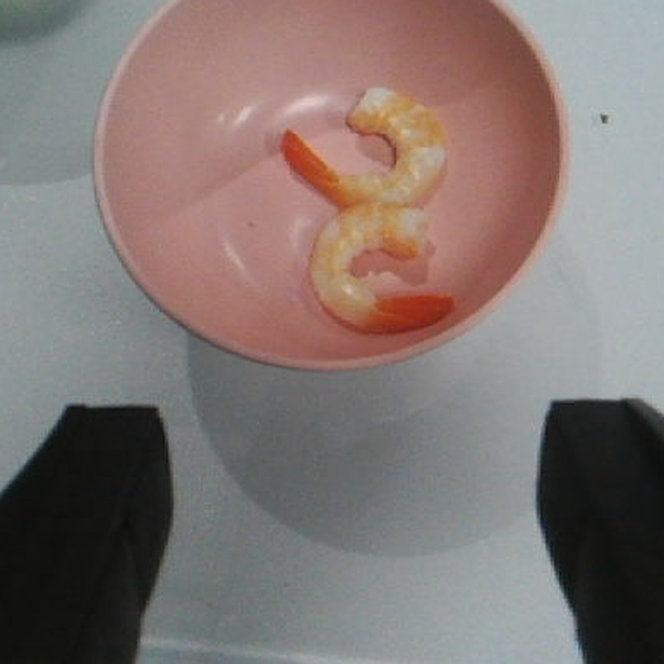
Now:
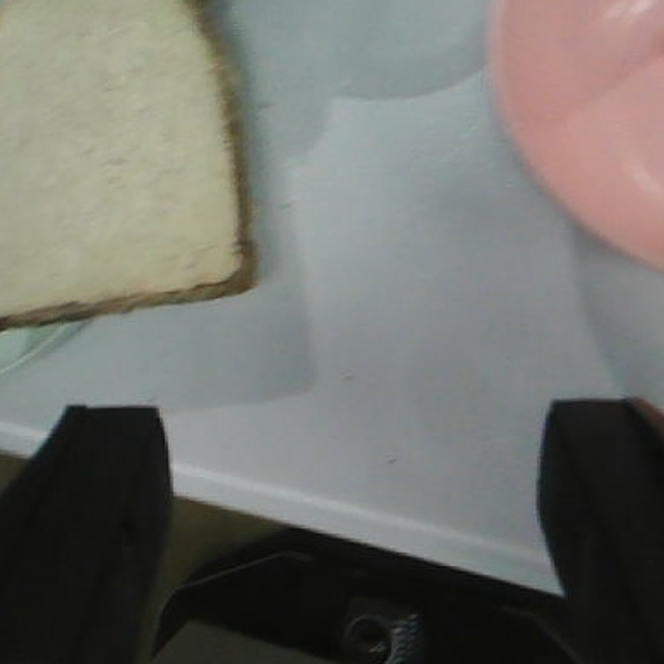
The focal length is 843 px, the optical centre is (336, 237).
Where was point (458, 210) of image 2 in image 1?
[83, 295]
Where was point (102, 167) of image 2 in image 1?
out of view
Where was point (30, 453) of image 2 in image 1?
out of view
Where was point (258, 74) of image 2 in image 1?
out of view
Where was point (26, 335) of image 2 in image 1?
out of view
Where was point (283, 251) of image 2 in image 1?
out of view
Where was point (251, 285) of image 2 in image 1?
out of view
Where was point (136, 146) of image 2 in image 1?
out of view
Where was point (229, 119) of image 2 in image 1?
out of view
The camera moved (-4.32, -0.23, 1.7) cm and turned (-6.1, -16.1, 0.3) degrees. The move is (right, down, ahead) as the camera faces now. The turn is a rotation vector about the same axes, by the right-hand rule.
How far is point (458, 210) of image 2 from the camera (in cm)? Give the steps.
Same point in image 1: (83, 295)
Lens distortion: small
With the camera's turn undone = (83, 295) rotated by (6.1, 16.1, -0.3) degrees = (328, 205)
Disparity in x = 328 − 458 = -130 px
Pixels from centre = 328 − 336 = -8 px
Depth = (focal length × move right − pixels from centre × move ahead) / disparity = (843 × (-4.32) − (-8) × 1.7) / (-130) = (-3641.76 − (-13.6)) / (-130) = -3628.16 / (-130) = 27.9 cm
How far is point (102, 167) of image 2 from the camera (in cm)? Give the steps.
Same point in image 1: out of view, so can't triangulate
Depth ≈ 28.9 cm
